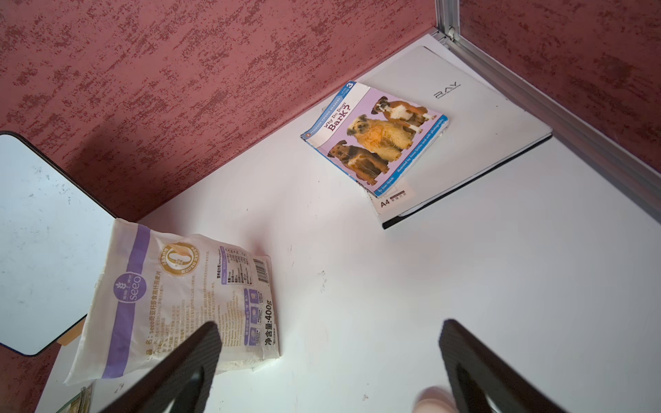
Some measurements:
If the dog book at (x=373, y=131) stays put, which way does the white pouch go to reach it, right or left?
A) right
B) left
A
Starting from the white pouch, which way in the image do you go to reach the dog book: up or down?
A) down
B) up
B
Does the white pouch have to move farther from or closer to the camera to get to the dog book?
A) closer
B) farther
B
